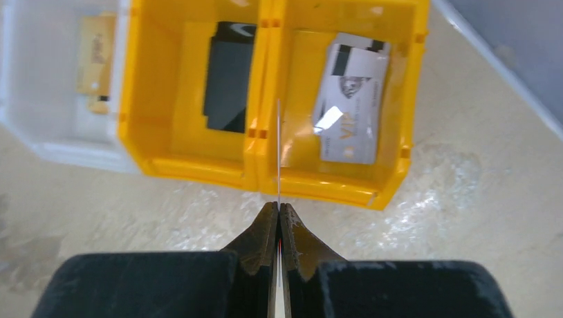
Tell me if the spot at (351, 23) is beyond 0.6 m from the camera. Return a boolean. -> False
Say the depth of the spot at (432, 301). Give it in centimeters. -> 3.0 cm.
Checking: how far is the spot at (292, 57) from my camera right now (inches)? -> 12.3 in.
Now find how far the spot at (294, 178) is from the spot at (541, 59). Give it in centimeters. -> 25.7 cm.
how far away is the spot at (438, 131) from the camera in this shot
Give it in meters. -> 0.302 m.
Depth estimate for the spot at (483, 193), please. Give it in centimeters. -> 29.9 cm.
